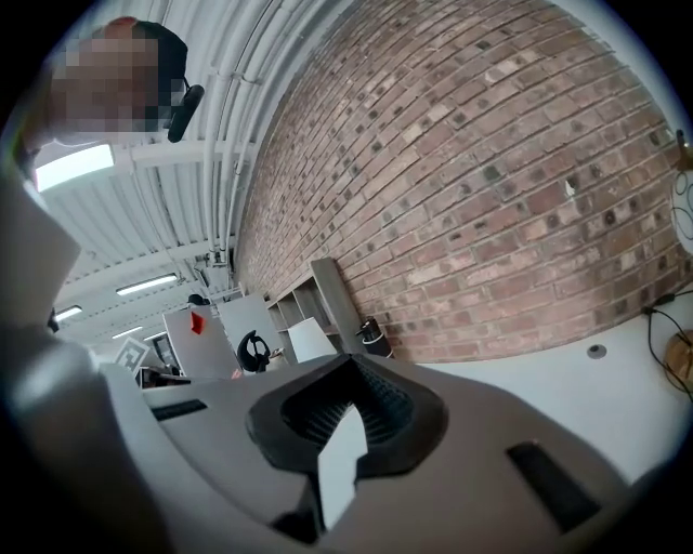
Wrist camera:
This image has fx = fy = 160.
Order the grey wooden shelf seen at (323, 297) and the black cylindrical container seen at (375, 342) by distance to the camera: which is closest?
The black cylindrical container.
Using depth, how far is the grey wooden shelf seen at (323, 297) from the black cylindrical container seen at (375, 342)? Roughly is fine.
Approx. 28 cm.
